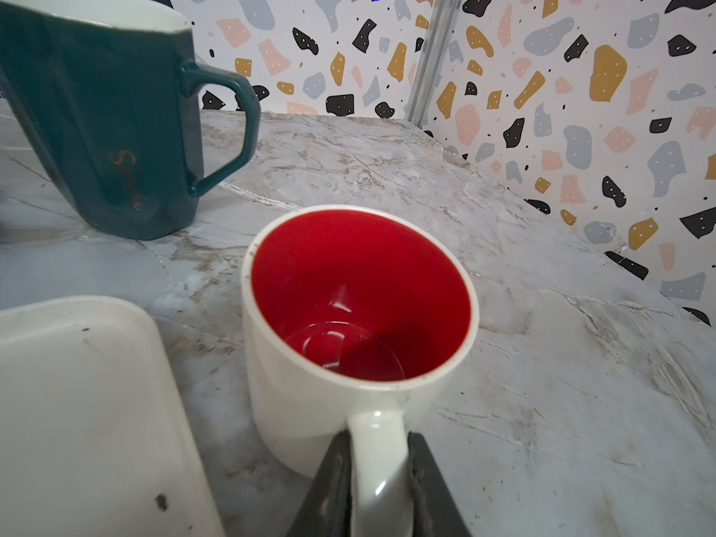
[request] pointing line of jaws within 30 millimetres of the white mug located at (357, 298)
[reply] Yes
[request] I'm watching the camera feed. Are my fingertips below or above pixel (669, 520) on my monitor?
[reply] Above
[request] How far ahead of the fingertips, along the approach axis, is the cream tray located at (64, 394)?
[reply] 33 millimetres
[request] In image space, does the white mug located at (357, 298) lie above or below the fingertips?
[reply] Above
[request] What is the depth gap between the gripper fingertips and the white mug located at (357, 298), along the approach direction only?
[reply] 76 millimetres
